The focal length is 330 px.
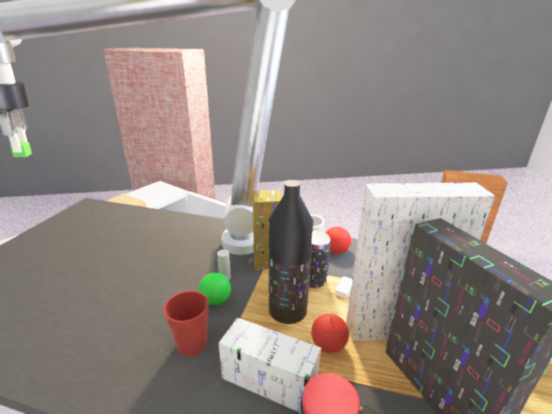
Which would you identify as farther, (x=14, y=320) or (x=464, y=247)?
(x=14, y=320)

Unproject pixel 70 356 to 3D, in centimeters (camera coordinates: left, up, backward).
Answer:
(39.7, -28.9, -64.4)

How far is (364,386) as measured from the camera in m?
0.59

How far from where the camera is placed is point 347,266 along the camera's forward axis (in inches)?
35.69

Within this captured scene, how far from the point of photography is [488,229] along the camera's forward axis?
1.80 m

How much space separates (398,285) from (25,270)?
92.1 cm

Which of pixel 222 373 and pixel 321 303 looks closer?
pixel 222 373

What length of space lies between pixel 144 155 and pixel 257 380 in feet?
4.60

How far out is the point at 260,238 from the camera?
0.84 metres

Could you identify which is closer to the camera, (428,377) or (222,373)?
(428,377)

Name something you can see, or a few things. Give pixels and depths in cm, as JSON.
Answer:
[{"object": "bottle", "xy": [289, 256], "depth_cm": 63.8}, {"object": "ball", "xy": [215, 288], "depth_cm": 73.2}, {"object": "jar", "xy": [319, 260], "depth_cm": 77.7}, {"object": "cup", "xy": [191, 329], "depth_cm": 60.4}]

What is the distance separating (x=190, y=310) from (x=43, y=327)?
32.5cm

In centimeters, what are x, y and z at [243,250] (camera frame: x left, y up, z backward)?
(9.1, -12.2, -93.6)

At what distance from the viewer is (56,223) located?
1092mm

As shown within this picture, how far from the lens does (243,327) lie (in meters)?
0.59

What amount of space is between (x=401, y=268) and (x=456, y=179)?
1356 millimetres

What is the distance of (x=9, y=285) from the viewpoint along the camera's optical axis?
82.5 cm

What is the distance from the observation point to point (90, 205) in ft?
3.97
